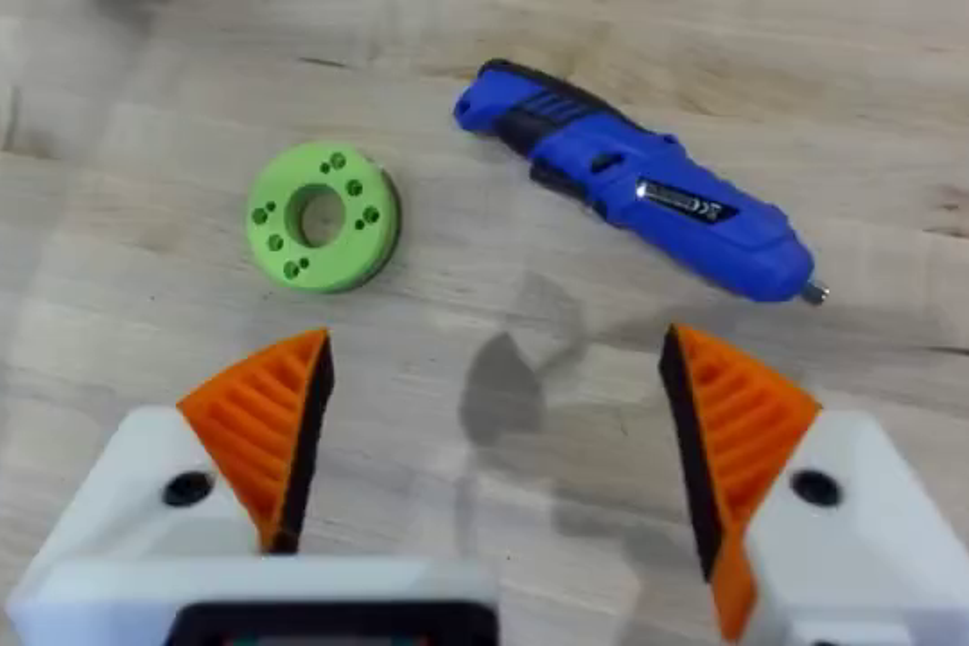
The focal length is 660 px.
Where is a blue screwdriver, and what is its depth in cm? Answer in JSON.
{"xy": [623, 167], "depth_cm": 33.5}
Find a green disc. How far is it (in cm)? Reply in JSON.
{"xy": [316, 167], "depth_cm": 38.4}
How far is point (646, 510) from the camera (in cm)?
36.3
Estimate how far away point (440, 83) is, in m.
0.40
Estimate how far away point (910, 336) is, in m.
0.34
